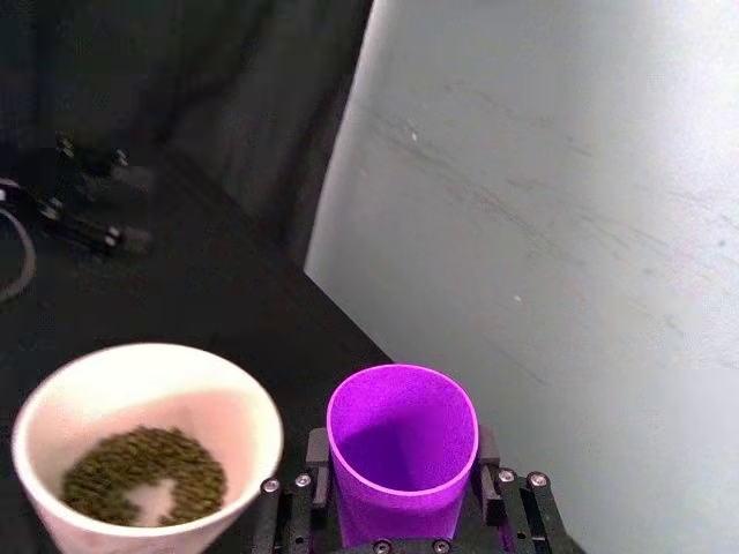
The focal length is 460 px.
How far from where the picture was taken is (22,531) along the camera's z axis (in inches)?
9.88

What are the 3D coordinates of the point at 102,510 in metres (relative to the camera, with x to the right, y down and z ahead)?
(-0.151, 0.132, 0.254)

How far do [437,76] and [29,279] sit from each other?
66.9cm

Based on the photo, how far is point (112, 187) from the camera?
0.629m

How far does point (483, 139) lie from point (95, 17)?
61.4cm

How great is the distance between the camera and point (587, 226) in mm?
639

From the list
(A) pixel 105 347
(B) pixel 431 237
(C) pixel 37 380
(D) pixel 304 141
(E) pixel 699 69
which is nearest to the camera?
(C) pixel 37 380

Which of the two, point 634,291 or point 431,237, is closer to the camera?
point 634,291

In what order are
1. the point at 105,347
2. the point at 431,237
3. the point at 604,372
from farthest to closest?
the point at 431,237 > the point at 604,372 > the point at 105,347

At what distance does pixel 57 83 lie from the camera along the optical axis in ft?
2.252

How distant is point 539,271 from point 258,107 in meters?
0.598

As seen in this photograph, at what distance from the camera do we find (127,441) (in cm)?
29.5

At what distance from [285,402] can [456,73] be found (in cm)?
61.5

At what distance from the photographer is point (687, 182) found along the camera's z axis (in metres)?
0.554

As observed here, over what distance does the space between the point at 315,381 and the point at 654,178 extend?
49.5 cm

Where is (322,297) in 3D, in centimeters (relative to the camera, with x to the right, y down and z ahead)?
(-5.8, 2.5, 57.3)

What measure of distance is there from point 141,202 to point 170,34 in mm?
309

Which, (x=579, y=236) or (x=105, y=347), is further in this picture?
(x=579, y=236)

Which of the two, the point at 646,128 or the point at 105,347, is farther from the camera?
the point at 646,128

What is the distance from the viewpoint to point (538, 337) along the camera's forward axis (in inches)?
27.55

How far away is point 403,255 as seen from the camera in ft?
2.862

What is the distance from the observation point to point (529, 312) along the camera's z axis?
70.7 centimetres

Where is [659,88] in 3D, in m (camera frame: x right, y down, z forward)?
(0.366, -0.238, 0.566)
